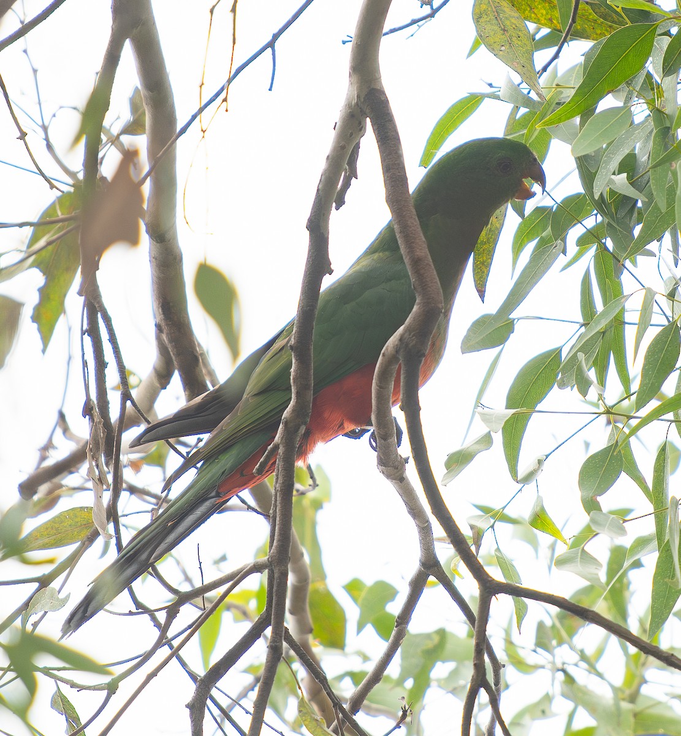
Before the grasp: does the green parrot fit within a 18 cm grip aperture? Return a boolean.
True
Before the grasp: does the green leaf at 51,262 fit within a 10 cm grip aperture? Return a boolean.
True
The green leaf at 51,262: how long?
8.2 cm.
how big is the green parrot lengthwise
41.9 cm.
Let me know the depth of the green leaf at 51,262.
54.9 cm.
